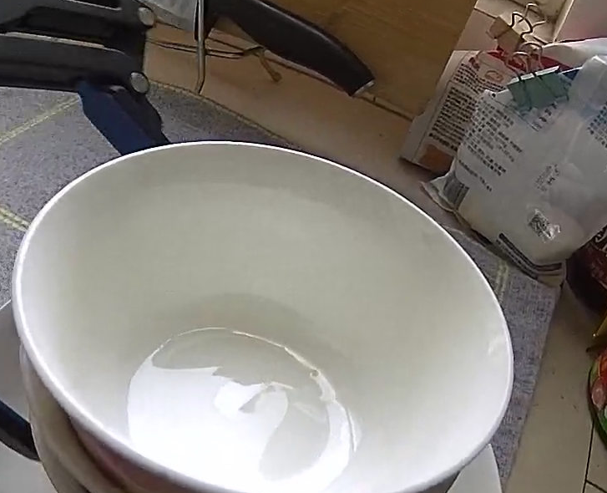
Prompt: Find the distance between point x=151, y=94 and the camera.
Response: roughly 41.0 cm

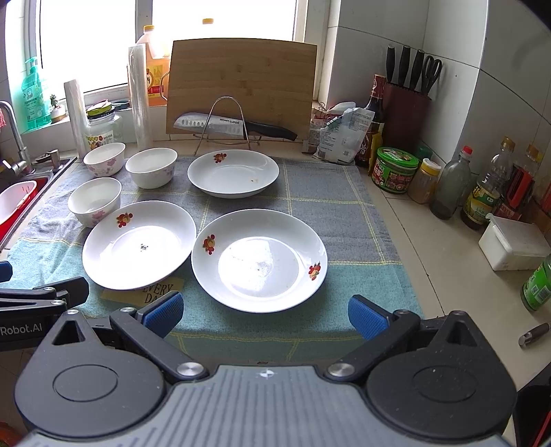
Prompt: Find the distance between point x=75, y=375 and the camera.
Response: roughly 4.3 cm

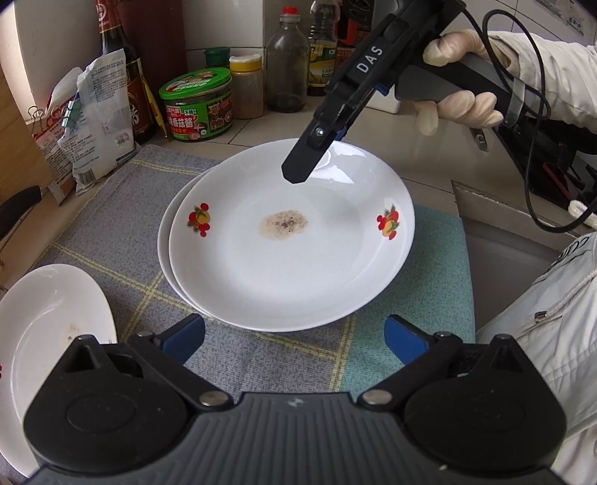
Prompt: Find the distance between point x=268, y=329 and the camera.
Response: roughly 14.3 cm

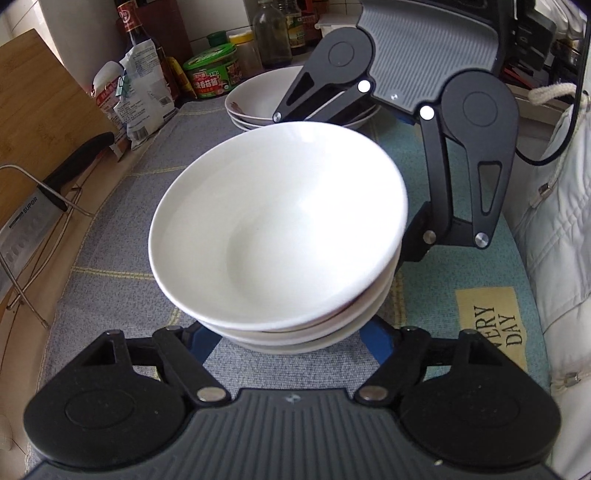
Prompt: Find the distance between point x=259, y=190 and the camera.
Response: roughly 15.2 cm

